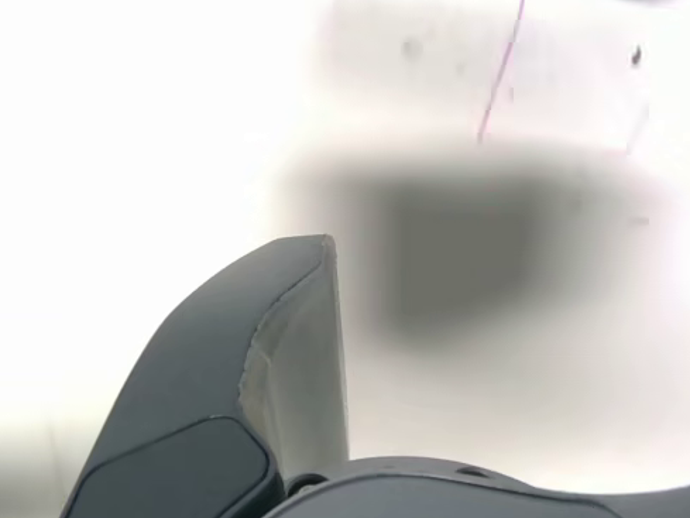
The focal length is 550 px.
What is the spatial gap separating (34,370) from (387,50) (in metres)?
0.231

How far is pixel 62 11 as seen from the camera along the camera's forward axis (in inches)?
7.91

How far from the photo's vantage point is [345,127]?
224 mm

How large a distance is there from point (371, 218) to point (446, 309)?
61 mm

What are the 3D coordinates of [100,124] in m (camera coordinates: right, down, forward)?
(-0.098, -0.053, 0.220)

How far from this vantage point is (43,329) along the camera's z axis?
264mm

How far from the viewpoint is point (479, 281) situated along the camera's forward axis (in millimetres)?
258

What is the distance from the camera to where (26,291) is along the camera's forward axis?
0.831 feet

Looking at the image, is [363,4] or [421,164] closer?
[363,4]

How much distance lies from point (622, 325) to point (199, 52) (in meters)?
0.229

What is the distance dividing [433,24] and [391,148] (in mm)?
48

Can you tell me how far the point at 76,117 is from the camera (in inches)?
8.59

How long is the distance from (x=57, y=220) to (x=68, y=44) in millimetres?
74

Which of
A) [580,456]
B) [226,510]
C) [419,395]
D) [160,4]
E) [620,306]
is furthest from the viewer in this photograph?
[580,456]

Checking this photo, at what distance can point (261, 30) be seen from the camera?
8.12 inches

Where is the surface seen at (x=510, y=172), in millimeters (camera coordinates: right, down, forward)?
(69, -36, 234)

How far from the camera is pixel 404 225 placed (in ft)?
0.800

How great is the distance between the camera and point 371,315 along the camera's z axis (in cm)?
26.5

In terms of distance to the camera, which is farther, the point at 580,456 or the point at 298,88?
the point at 580,456

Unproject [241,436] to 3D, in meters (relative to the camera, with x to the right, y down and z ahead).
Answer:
(-0.013, 0.023, 0.069)

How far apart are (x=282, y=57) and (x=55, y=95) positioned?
0.090 meters

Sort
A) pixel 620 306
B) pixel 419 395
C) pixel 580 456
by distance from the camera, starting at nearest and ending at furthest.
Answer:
pixel 620 306, pixel 419 395, pixel 580 456

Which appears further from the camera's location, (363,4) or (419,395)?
(419,395)
